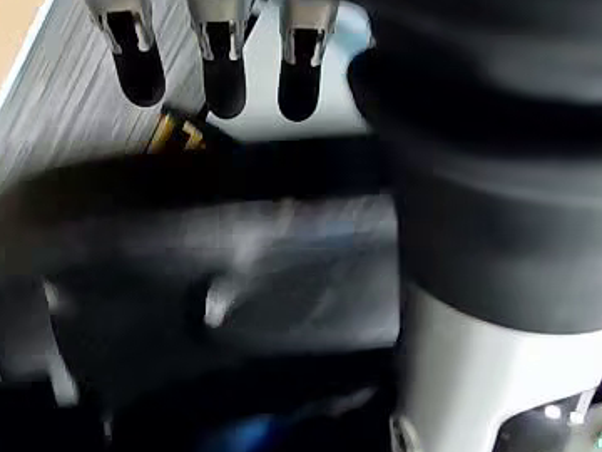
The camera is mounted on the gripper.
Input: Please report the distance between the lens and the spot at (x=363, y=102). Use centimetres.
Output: Close to 9.1 cm.
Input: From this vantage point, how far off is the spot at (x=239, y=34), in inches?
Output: Looks like 5.8 in.
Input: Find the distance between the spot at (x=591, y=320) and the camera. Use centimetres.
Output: Around 10.6 cm.
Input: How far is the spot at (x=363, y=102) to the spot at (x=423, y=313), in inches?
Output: About 2.4 in, straight-line.
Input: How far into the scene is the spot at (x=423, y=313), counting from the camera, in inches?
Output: 5.1 in, roughly.
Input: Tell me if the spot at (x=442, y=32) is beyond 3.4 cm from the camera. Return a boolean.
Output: true
